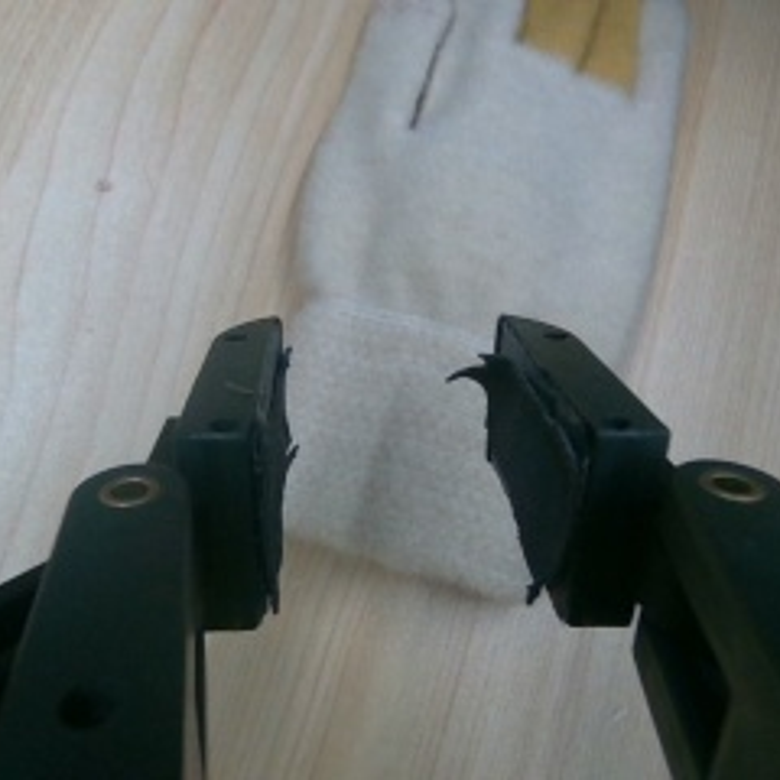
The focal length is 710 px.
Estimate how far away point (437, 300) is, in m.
0.158
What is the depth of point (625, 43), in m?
0.193
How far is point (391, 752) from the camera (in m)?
0.155
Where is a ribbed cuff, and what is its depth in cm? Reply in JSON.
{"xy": [385, 466], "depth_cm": 14.9}
